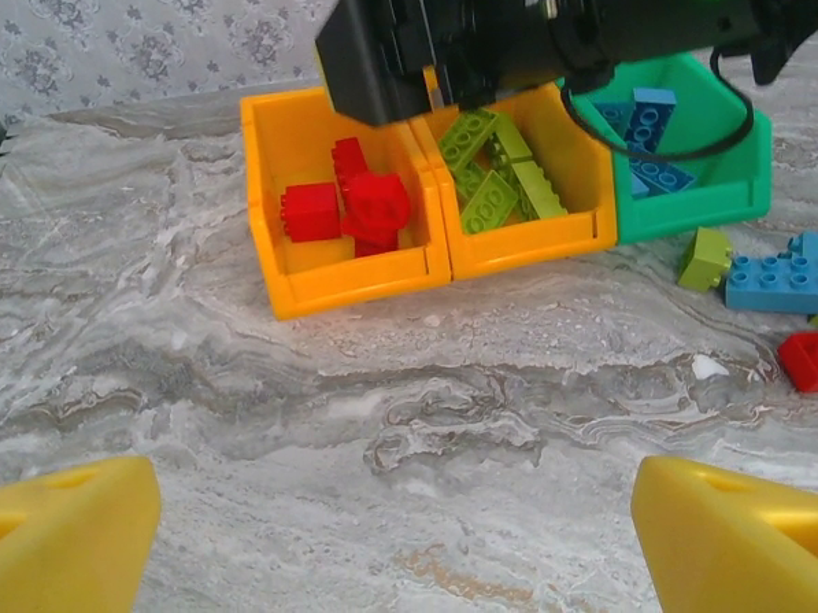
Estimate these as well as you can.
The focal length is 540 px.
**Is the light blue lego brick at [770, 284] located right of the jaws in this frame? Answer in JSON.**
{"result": true}

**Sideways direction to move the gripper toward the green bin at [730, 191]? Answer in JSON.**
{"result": "right"}

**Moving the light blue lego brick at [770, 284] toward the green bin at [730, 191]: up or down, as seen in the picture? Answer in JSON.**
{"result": "up"}

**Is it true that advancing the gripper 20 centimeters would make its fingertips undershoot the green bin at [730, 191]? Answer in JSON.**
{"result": true}

